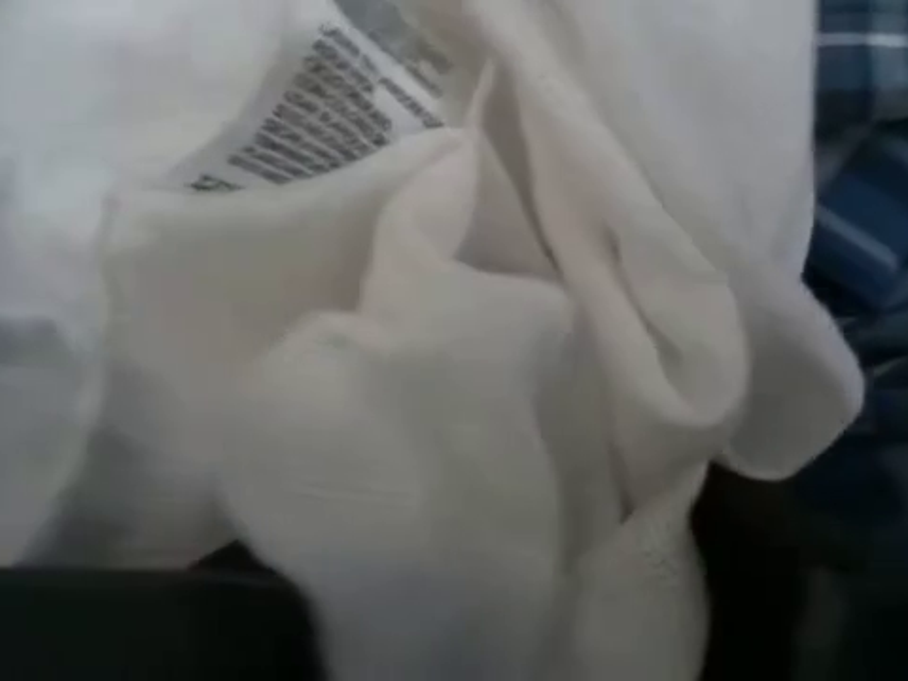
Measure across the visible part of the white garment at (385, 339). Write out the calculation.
Real span ≈ 12.1 cm
Endpoints: (106, 339), (840, 339)
Apparent span = 840 - 106 = 734 px
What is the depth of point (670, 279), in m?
0.09
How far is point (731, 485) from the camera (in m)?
0.08
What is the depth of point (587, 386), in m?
0.09
